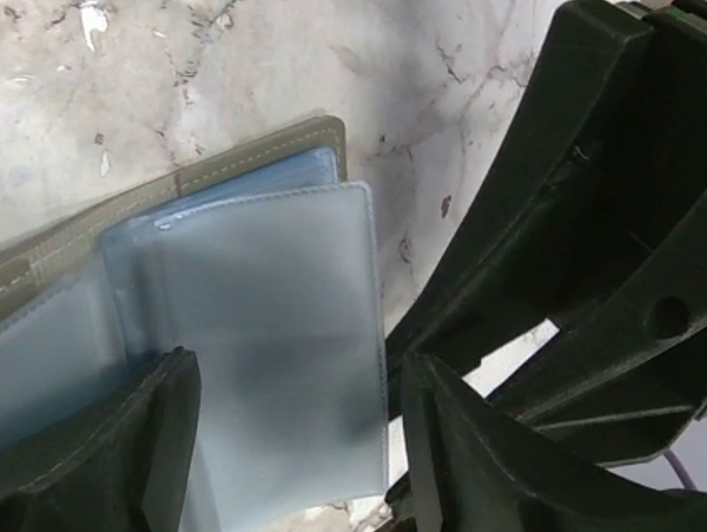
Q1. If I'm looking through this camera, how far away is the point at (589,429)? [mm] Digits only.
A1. 179

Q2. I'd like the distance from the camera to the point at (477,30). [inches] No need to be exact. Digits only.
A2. 10

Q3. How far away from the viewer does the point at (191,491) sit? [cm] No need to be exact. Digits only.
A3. 16

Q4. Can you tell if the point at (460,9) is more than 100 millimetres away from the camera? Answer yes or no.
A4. Yes

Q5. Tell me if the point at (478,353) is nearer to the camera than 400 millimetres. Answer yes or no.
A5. Yes

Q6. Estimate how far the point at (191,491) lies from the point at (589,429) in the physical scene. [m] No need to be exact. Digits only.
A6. 0.11

